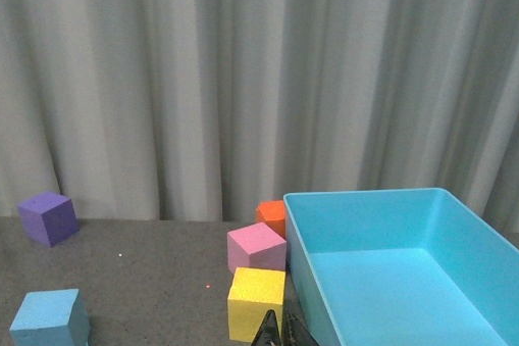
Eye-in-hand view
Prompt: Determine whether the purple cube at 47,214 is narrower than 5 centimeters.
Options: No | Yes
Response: No

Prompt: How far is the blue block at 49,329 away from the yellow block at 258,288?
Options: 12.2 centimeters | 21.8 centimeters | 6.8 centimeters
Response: 21.8 centimeters

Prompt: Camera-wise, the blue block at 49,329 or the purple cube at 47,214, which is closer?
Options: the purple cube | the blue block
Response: the blue block

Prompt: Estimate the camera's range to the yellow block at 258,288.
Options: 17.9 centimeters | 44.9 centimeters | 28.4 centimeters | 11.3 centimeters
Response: 44.9 centimeters

